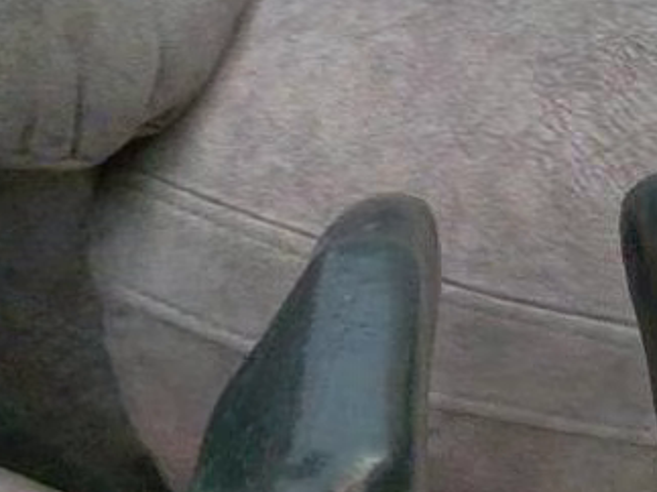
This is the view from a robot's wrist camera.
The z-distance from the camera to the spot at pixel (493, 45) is 264 millimetres.
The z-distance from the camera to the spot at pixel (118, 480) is 378 millimetres.
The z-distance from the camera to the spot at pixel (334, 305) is 67 millimetres.
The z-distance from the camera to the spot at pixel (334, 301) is 67 millimetres.
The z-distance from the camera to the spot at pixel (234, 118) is 267 millimetres.
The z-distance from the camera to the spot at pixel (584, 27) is 262 millimetres.
